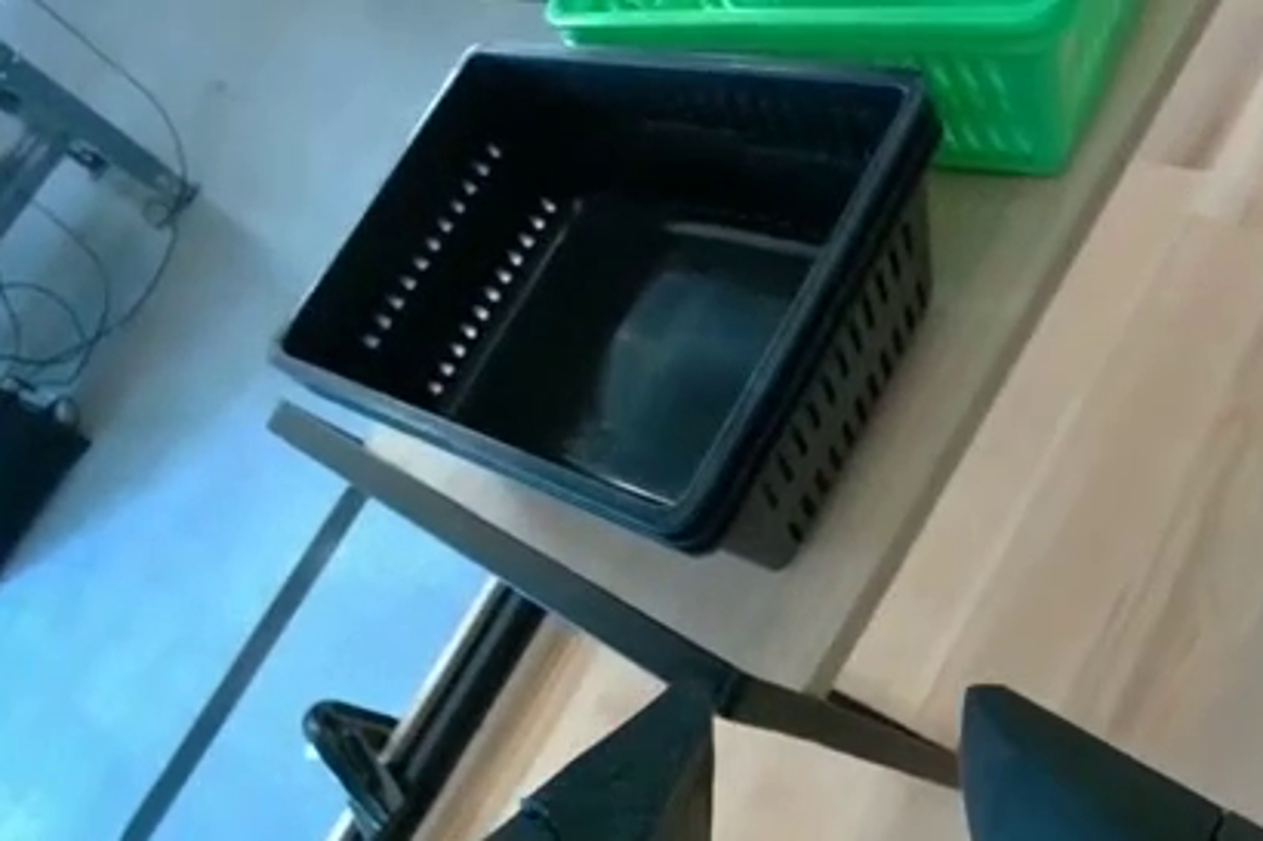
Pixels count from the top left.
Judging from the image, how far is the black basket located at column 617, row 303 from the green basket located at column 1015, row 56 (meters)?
approximately 0.13 m

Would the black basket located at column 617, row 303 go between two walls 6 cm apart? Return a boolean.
false

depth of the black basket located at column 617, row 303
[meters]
approximately 0.30 m

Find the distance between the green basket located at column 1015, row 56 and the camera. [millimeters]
approximately 223 mm

